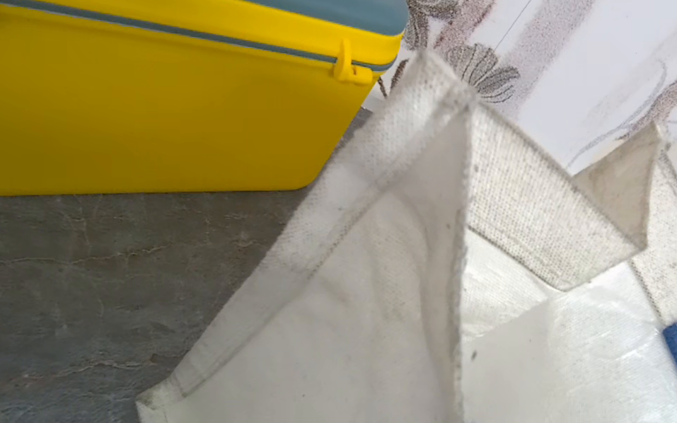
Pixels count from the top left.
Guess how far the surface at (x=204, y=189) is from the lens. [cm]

It's 31.3 centimetres away.

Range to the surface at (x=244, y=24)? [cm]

Roughly 22.5 centimetres from the viewpoint.

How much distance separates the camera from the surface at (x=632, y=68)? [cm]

Looks like 45.8 centimetres.

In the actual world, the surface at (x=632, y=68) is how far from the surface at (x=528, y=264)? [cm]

I get 41.8 centimetres.

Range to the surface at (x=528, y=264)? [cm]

That's 15.8 centimetres.

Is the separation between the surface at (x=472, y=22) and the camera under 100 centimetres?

Yes.

